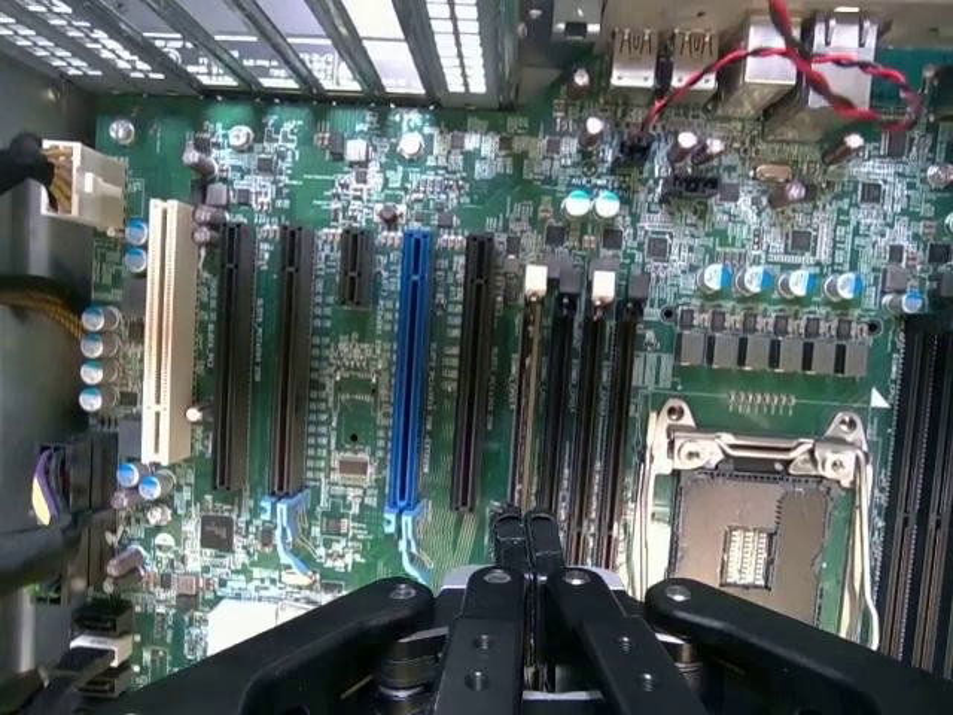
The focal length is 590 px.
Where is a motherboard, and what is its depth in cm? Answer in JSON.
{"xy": [398, 323], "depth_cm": 19.2}
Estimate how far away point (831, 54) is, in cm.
15.7
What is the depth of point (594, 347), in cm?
19.0
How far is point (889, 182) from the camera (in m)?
0.19
